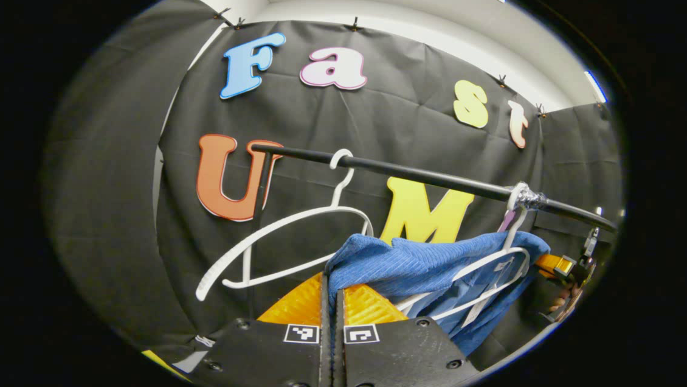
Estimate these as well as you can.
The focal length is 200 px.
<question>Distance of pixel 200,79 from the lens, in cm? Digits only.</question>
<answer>43.0</answer>
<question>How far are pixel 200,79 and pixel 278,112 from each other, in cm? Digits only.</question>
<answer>38.1</answer>
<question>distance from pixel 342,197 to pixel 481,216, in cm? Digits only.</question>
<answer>53.8</answer>
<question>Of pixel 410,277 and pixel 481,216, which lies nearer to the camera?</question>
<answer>pixel 410,277</answer>
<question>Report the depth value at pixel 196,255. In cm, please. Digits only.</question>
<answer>52.8</answer>
